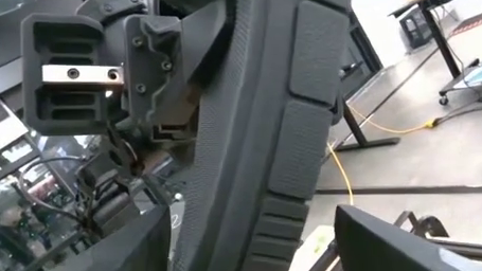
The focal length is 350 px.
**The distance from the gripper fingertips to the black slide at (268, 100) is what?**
The black slide at (268, 100) is 0.040 meters away.

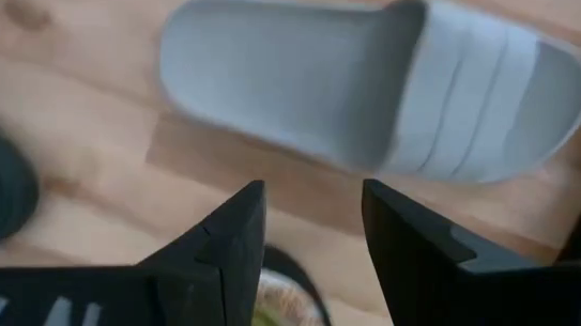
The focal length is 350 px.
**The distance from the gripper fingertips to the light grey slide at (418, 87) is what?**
The light grey slide at (418, 87) is 0.091 meters away.

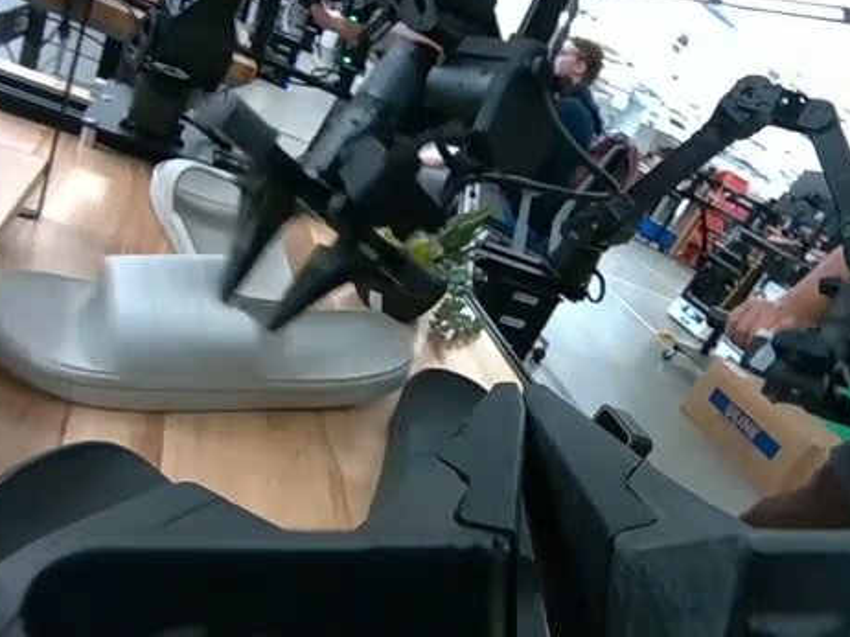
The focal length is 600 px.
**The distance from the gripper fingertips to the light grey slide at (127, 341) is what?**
The light grey slide at (127, 341) is 0.285 meters away.

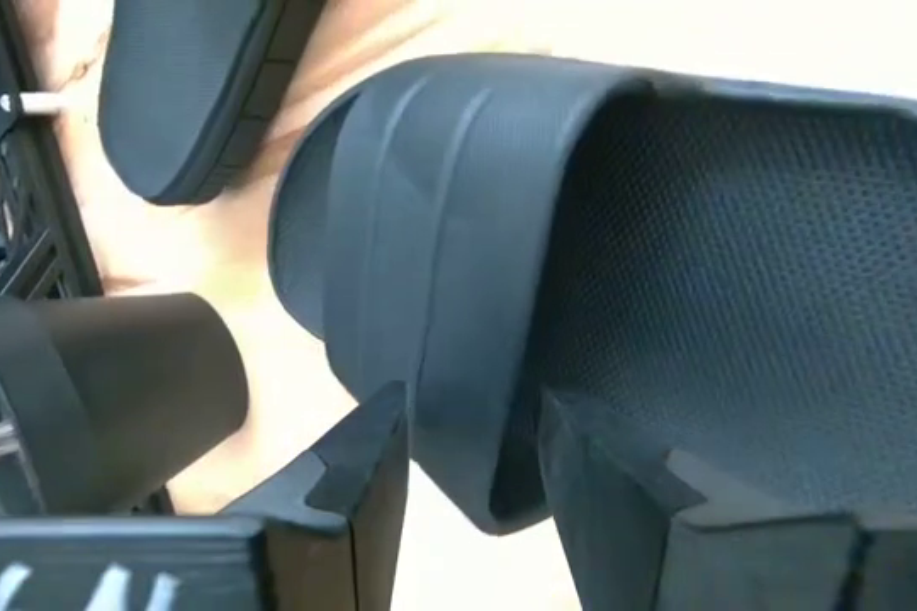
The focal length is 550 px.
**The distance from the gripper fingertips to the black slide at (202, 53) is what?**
The black slide at (202, 53) is 0.158 meters away.

